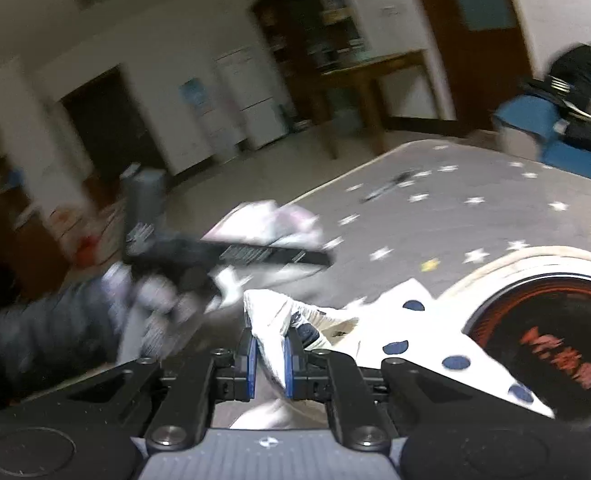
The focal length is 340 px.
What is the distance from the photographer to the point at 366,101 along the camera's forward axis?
221.2 centimetres

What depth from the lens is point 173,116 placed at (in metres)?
4.295

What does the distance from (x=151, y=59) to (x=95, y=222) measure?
7.820 feet

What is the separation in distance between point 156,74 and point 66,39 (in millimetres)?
1480

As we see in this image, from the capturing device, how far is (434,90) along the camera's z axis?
245.2cm

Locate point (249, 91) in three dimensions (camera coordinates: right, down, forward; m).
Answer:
(-0.589, -2.007, 4.245)

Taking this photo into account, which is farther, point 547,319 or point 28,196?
point 28,196

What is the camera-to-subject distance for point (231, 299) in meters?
0.471

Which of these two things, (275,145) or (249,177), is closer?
(249,177)

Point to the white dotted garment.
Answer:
(413,340)

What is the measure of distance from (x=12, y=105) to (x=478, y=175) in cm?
447.3

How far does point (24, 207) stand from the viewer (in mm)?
2752

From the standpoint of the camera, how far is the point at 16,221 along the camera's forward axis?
2516 mm

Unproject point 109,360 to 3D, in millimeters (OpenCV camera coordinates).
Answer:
(-182, 118, 283)

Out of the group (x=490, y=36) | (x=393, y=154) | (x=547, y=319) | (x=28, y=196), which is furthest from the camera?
(x=28, y=196)

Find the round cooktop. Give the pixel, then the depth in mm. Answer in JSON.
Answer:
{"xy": [542, 330], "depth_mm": 246}

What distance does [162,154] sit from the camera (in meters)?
4.425

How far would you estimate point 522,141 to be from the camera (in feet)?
3.708

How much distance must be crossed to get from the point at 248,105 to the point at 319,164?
1.902 m
